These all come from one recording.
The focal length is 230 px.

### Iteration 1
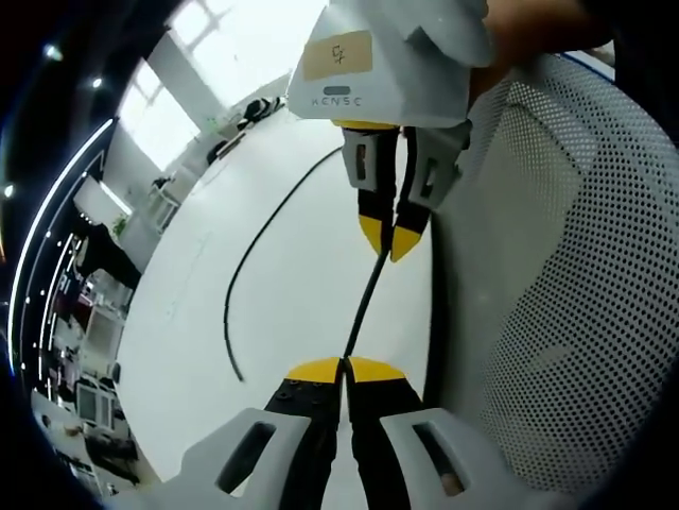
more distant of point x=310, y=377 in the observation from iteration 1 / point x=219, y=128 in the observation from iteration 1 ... Point x=219, y=128 in the observation from iteration 1
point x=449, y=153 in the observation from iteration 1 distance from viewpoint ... 101 mm

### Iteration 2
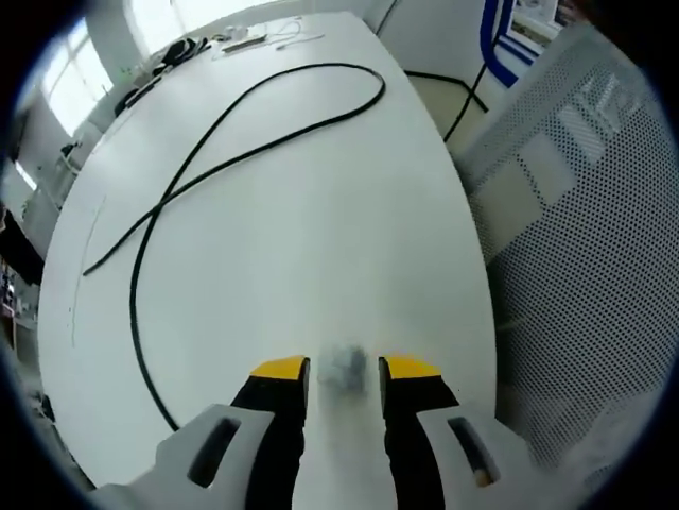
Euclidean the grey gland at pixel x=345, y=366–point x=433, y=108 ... 1890 mm
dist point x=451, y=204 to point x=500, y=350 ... 137 mm
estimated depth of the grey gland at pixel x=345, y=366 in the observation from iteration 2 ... 135 mm
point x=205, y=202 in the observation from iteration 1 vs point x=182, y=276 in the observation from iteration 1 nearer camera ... Point x=182, y=276 in the observation from iteration 1
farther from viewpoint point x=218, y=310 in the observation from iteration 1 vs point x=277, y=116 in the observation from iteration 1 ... Point x=277, y=116 in the observation from iteration 1
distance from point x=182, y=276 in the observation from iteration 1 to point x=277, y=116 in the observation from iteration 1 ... 991 mm
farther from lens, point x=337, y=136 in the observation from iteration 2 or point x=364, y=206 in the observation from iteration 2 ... Point x=337, y=136 in the observation from iteration 2
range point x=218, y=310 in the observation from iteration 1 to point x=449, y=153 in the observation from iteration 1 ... 423 mm
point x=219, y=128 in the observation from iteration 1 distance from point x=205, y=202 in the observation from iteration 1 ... 2192 mm
